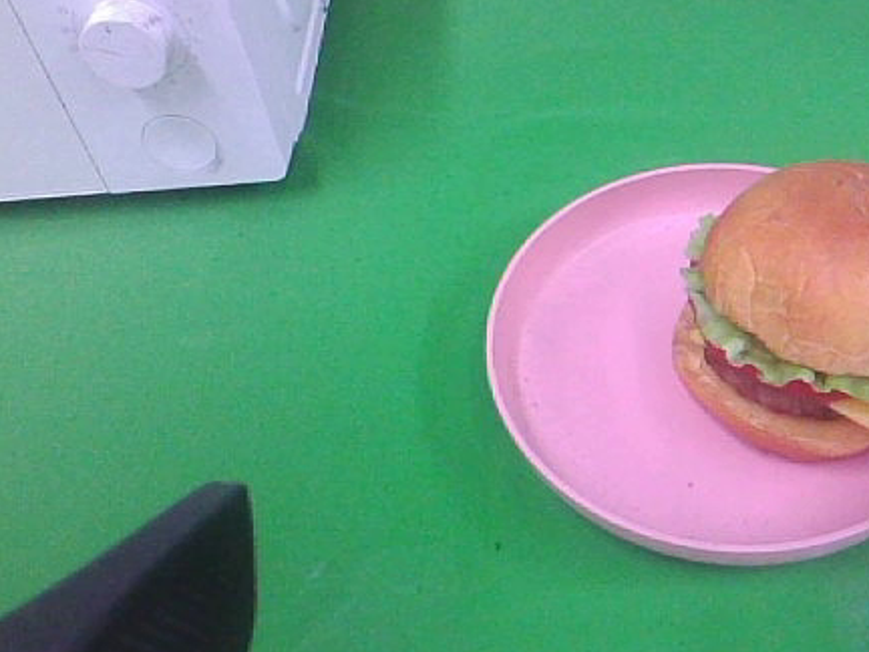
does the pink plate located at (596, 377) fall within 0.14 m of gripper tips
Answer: nope
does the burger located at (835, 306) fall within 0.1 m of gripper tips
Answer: nope
